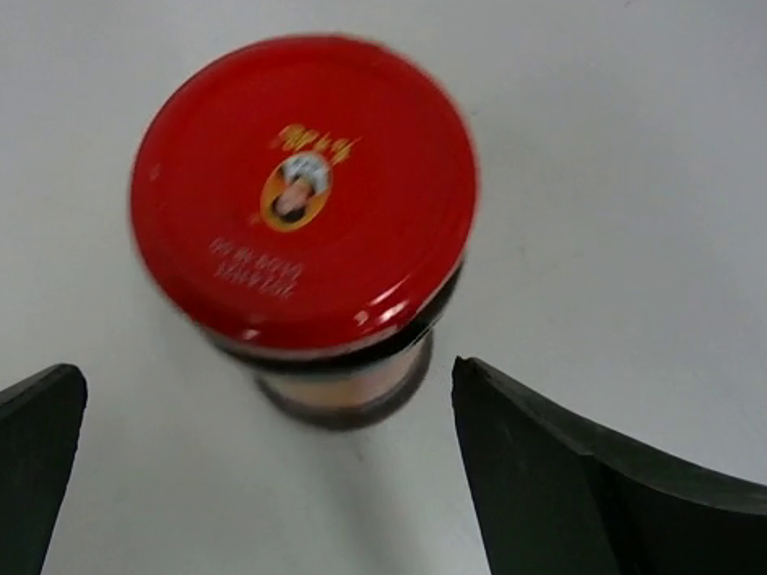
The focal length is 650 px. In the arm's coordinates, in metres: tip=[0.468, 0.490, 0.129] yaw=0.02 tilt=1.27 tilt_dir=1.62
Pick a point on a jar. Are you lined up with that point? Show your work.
Jar: pixel (303, 216)
Where the gripper would land if lowered vertically: (266, 375)
Error right in the picture ≈ 0.012 m
Error up in the picture ≈ 0.017 m
Picture right, in the arm's axes = (cos(yaw), sin(yaw)) = (cos(0.02), sin(0.02)) = (1.000, 0.020)
Picture up, in the arm's axes = (-sin(yaw), cos(yaw)) = (-0.020, 1.000)
Move = error right × picture right + error up × picture up = 0.012 × (1.000, 0.020) + 0.017 × (-0.020, 1.000) = (0.012, 0.017) m
New position = tip + move = (0.468, 0.490) + (0.012, 0.017) = (0.480, 0.507) m
Distance to move = √(0.012² + 0.017²) = 0.021 m
Lined up (within 0.02 m)? 0.021 ≥ 0.02, so no
